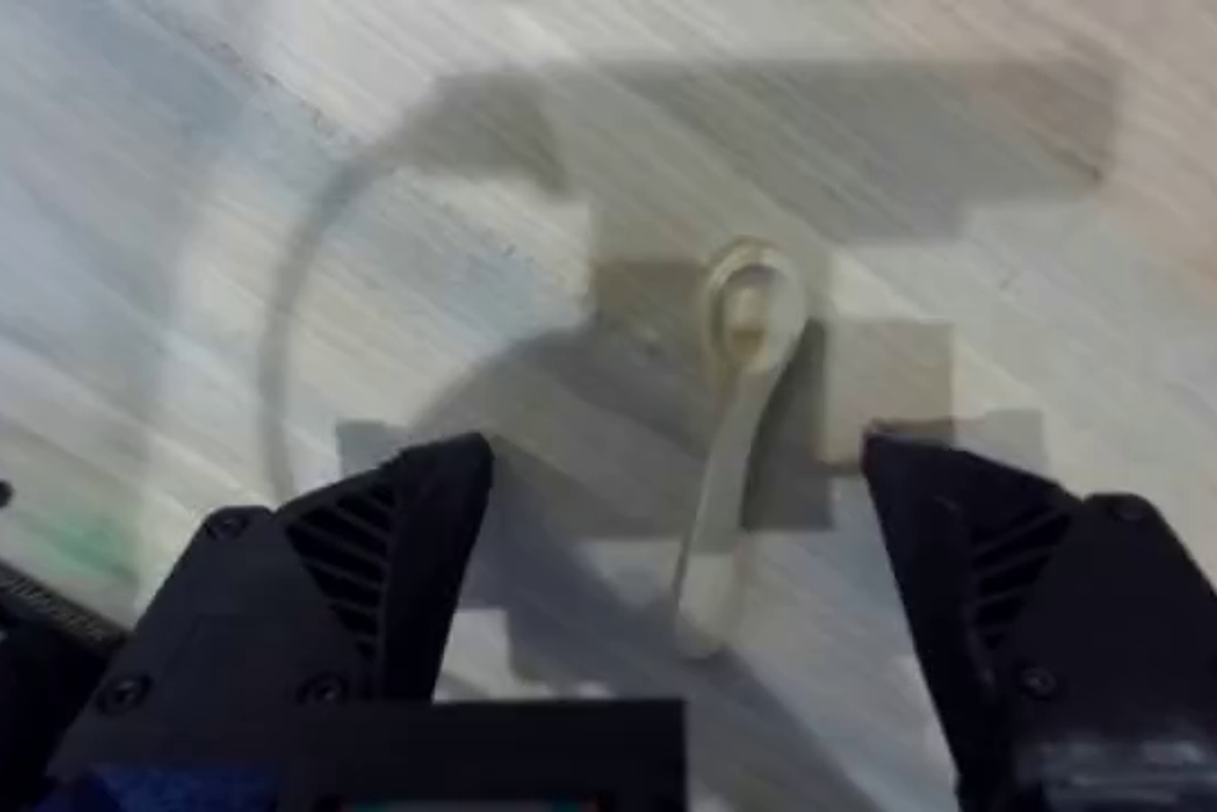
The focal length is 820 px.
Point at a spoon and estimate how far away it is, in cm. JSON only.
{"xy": [733, 443], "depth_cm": 21.1}
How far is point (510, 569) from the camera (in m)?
0.22
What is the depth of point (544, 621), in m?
0.23
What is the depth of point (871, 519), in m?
0.22
